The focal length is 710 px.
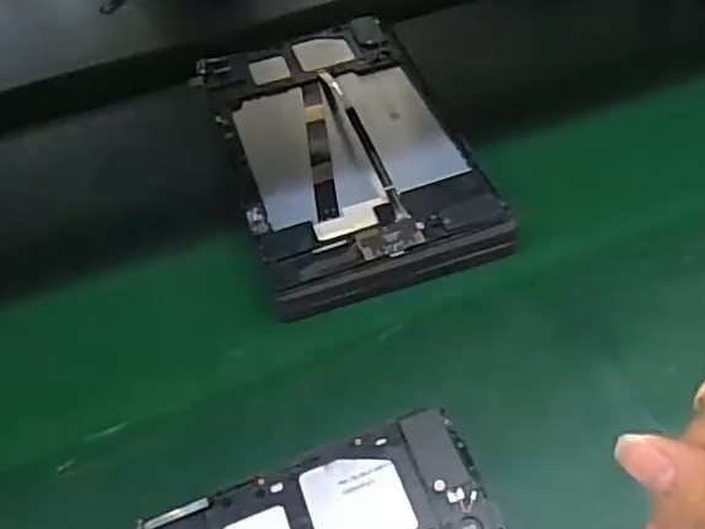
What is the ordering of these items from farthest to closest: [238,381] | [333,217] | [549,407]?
[333,217], [238,381], [549,407]

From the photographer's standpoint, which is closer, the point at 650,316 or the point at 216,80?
the point at 650,316

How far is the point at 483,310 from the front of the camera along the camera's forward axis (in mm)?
407

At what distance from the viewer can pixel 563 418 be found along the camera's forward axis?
1.147 feet

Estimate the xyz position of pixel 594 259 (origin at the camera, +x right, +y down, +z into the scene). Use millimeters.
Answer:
(146, -3, 424)

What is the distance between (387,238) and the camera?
419 mm

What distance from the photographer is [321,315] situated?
0.417m

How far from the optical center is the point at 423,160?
1.493ft

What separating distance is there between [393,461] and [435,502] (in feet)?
0.088

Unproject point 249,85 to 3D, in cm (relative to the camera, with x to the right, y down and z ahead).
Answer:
(-7.7, -13.4, 52.4)

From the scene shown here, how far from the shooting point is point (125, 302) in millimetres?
424

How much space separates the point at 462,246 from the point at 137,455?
0.696 feet

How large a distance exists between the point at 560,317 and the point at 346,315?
0.397 ft

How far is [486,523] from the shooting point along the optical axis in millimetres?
305

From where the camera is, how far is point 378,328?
0.408 meters

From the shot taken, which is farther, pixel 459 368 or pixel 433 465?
pixel 459 368

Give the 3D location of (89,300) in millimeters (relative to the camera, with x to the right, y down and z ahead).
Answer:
(-155, 21, 424)

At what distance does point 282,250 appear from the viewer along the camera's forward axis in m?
0.424

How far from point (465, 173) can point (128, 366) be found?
0.762 feet

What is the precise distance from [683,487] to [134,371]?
0.960 ft

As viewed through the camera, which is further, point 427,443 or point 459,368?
point 459,368

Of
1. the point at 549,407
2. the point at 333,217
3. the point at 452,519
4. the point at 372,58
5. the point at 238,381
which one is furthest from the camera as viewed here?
the point at 372,58
